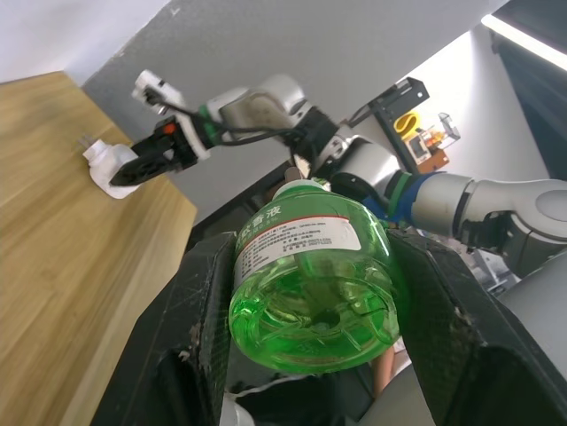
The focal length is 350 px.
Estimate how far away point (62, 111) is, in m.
0.461
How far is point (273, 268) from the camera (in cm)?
7.2
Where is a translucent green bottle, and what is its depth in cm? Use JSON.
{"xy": [317, 281], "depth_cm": 7.2}
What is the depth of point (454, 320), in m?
0.062
